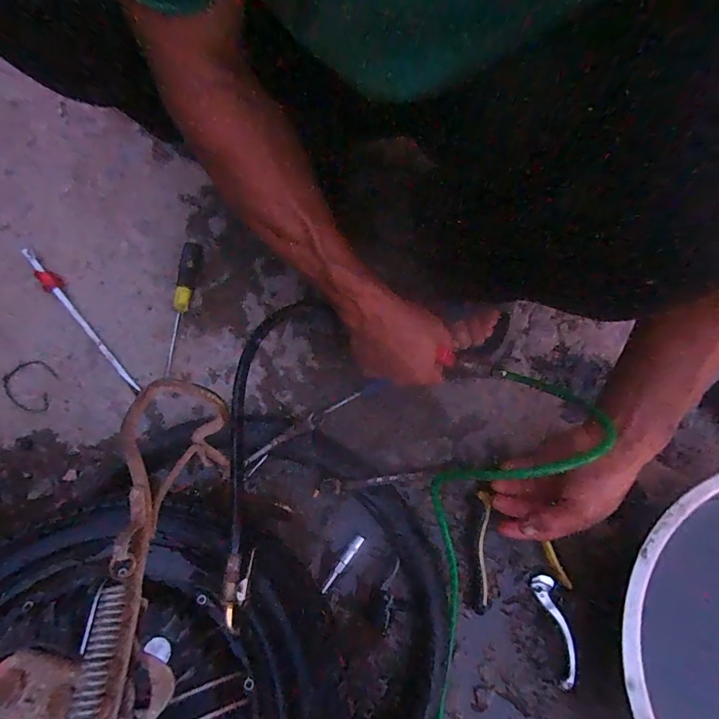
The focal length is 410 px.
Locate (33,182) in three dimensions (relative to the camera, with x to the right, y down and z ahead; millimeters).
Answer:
(-500, -268, 600)

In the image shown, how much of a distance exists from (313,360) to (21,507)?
1.327 ft

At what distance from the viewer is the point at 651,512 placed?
1.754 ft

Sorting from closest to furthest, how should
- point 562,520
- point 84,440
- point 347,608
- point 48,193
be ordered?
point 562,520
point 347,608
point 84,440
point 48,193

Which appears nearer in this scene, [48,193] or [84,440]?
[84,440]

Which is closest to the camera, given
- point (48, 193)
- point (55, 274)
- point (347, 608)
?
point (347, 608)

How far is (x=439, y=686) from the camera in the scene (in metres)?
0.415

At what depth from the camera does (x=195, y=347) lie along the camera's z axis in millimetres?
537

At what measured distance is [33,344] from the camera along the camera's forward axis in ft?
1.713

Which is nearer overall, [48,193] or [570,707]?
[570,707]

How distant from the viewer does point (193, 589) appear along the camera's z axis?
29.0cm

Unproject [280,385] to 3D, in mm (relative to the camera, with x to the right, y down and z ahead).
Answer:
(-106, 37, 529)

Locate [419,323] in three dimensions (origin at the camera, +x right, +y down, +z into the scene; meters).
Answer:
(0.056, -0.033, 0.412)

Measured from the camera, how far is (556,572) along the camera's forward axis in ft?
1.539

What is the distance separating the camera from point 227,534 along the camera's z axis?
326 mm

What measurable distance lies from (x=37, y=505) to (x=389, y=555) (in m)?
0.437

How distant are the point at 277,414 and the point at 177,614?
269 mm

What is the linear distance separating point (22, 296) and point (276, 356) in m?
0.379

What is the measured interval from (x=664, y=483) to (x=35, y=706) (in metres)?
0.658

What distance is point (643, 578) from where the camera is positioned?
15.49 inches

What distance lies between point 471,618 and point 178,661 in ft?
1.141

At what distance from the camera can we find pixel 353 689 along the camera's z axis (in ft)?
1.342

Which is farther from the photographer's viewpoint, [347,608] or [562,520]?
[347,608]
